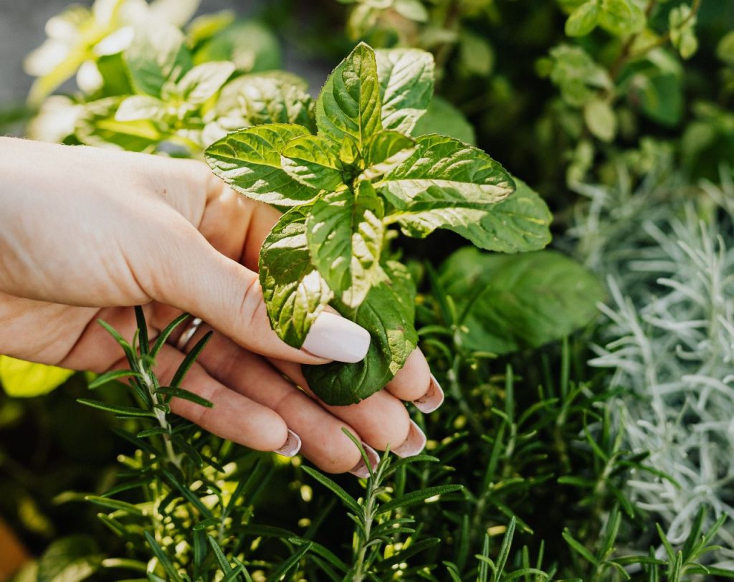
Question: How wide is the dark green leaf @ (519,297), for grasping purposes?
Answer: 0.027m.

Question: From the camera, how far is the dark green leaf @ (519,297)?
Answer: 0.254m.

